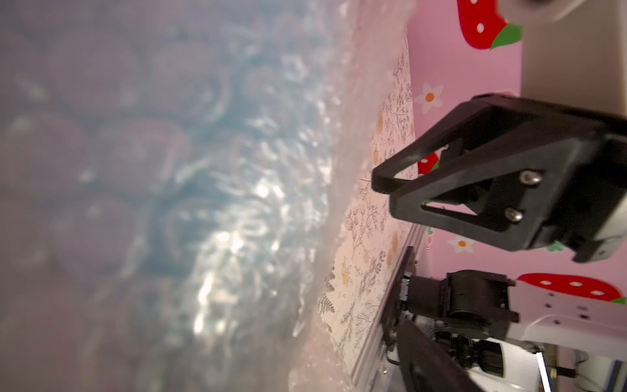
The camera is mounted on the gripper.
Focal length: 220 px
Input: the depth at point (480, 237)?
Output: 12.1cm
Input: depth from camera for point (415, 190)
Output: 12.1cm
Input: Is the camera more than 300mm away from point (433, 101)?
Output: yes
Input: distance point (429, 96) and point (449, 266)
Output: 43.5cm
